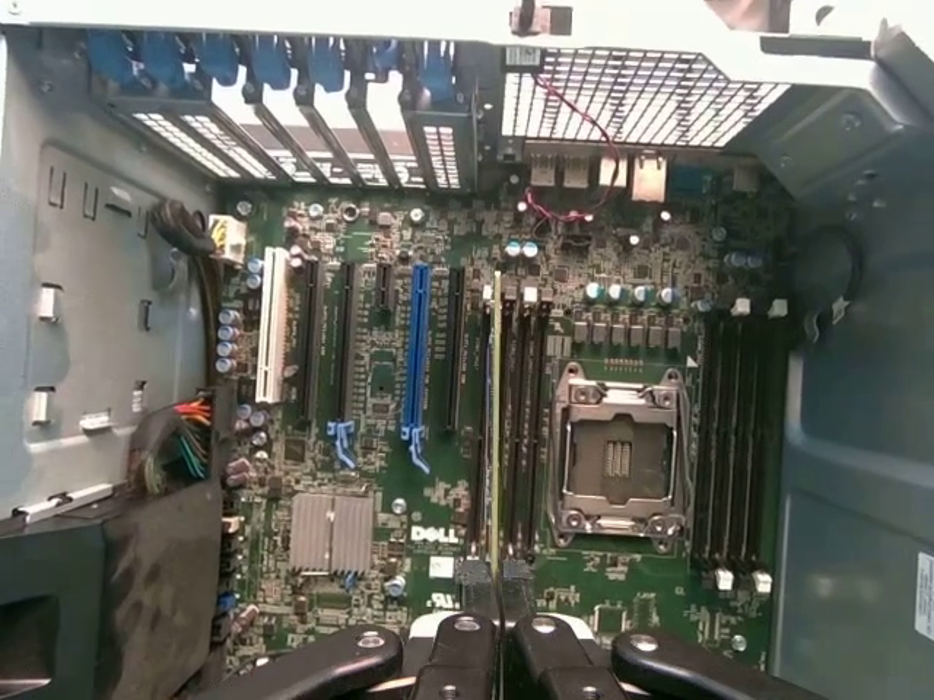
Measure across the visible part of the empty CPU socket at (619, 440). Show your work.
Physical size ≈ 8.5 cm
Opposite edges: (616, 536), (621, 383)
Size in pixels = √((621 - 616)² + (536 - 383)²) = 153 px
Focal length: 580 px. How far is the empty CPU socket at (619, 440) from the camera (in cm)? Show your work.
Distance from the camera = focal length × physical size / size in pixels = 580 × 8.5 / 153 = 32.2 cm
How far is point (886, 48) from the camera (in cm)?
18.6
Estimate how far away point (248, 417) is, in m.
0.324
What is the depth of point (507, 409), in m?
0.324
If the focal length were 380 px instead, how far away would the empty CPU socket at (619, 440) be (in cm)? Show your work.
Distance from the camera = focal length × physical size / size in pixels = 380 × 8.5 / 153 = 21.1 cm
